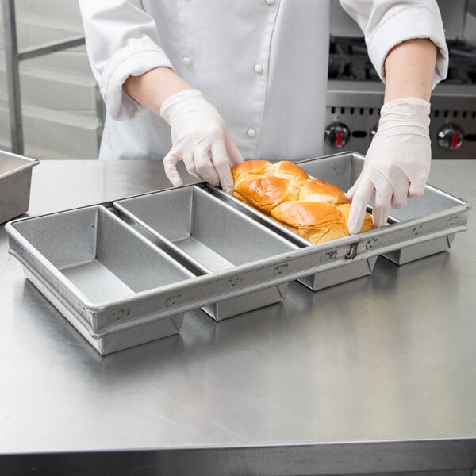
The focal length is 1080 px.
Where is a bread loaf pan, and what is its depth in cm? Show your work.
Position in the image: (97, 274)
Edges: (20, 220), (177, 331)
Span in pixels = √((177 − 20)² + (331 − 220)²) = 192 px
Real span ≈ 23.9 cm
Distance from the camera = focal length × real span ÷ span in pixels = 1080 × 23.9 ÷ 192 = 134.4 cm
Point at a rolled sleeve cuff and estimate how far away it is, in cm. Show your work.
Position in the image: (409, 31)
Edges: (367, 39), (443, 36)
Span in pixels = √((443 − 367)² + (39 − 36)²) = 76 px
Real span ≈ 11.0 cm
Distance from the camera = focal length × real span ÷ span in pixels = 1080 × 11.0 ÷ 76 = 156.3 cm
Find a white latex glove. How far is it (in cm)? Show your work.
Position in the image: (393, 161)
Edges: (356, 232), (420, 99)
Span in pixels = √((420 − 356)² + (232 − 99)²) = 148 px
Real span ≈ 19.7 cm
Distance from the camera = focal length × real span ÷ span in pixels = 1080 × 19.7 ÷ 148 = 143.8 cm
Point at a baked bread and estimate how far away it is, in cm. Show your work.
Position in the image: (295, 198)
Edges: (232, 170), (366, 230)
Span in pixels = √((366 − 232)² + (230 − 170)²) = 147 px
Real span ≈ 19.5 cm
Distance from the camera = focal length × real span ÷ span in pixels = 1080 × 19.5 ÷ 147 = 143.3 cm
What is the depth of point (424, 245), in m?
1.449
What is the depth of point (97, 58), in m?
1.622
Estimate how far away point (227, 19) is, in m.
1.682
